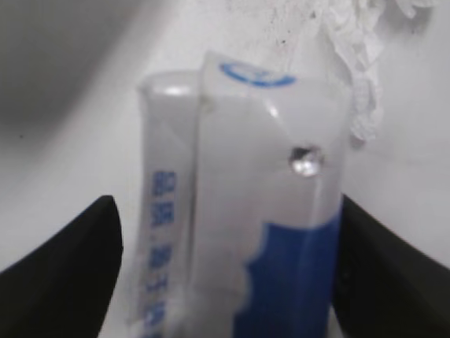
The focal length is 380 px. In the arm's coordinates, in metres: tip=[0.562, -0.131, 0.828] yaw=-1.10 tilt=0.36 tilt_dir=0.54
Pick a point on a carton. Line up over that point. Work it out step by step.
Carton: pixel (248, 231)
Where the gripper would land: (222, 226)
Error right in the image ≈ 0.005 m
Error up in the image ≈ 0.015 m
Image right, in the arm's axes = (cos(yaw), sin(yaw)) = (cos(-1.10), sin(-1.10)) = (0.454, -0.891)
Image up, in the arm's axes = (-sin(yaw), cos(yaw)) = (0.891, 0.454)
Move = error right × image right + error up × image up = 0.005 × (0.454, -0.891) + 0.015 × (0.891, 0.454) = (0.016, 0.002) m
New position = tip + move = (0.562, -0.131) + (0.016, 0.002) = (0.578, -0.129) m
Distance to move = √(0.016² + 0.002²) = 0.016 m
Lined up to begin with (within 0.02 m)? 0.016 < 0.02, so yes
